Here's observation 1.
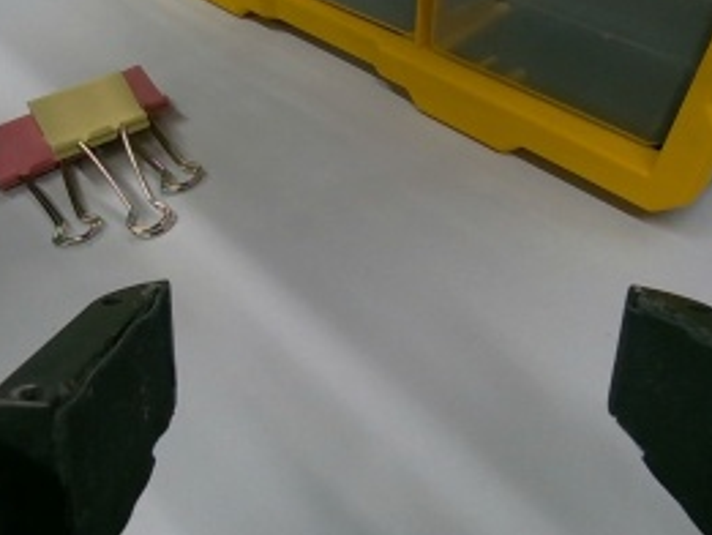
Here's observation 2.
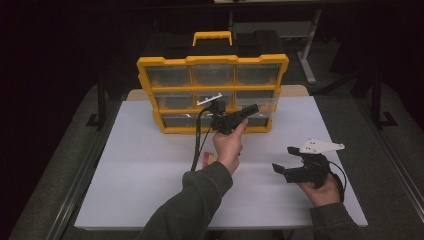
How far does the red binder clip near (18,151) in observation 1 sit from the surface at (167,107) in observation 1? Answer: Somewhere around 2.9 inches.
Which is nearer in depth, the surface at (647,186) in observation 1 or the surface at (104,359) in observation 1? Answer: The surface at (104,359) in observation 1 is in front.
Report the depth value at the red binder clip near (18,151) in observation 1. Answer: Approximately 10.0 inches.
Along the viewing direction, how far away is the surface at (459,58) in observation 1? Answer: The depth is 10.5 inches.
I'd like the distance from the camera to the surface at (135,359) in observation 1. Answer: 3.2 inches from the camera.
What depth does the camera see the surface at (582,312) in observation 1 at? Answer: About 8.1 inches.
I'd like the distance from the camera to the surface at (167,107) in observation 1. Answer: 11.7 inches, roughly.
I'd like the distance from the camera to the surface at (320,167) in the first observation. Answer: 10.3 inches.
